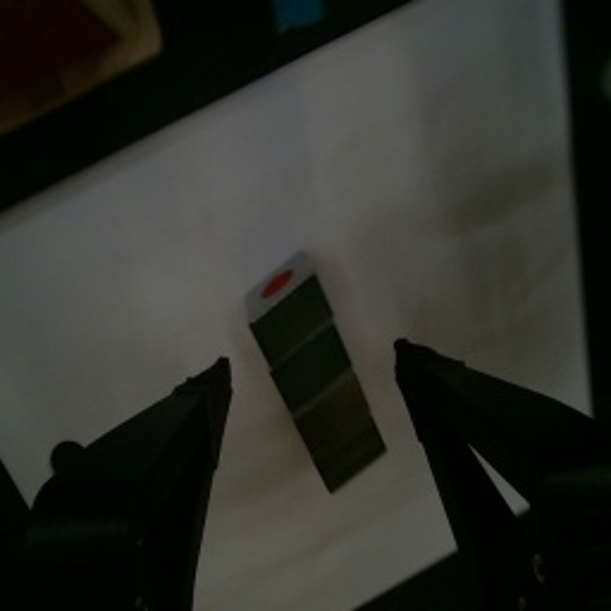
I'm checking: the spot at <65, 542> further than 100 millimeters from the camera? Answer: no
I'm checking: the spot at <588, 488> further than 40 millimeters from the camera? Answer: yes
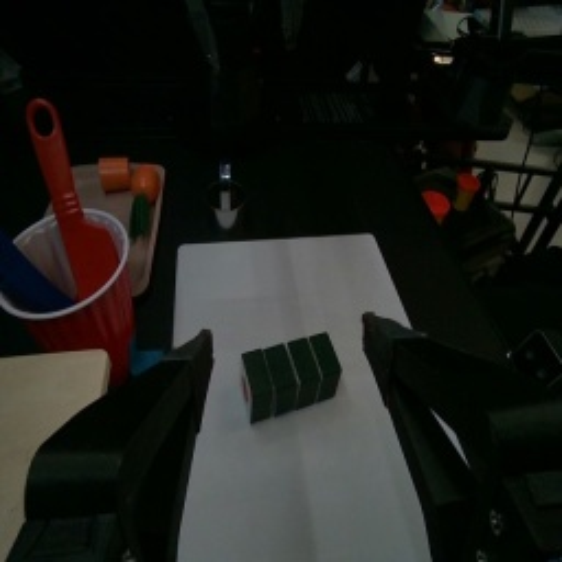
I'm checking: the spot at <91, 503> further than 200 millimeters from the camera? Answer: no
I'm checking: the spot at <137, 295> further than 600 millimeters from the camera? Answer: no
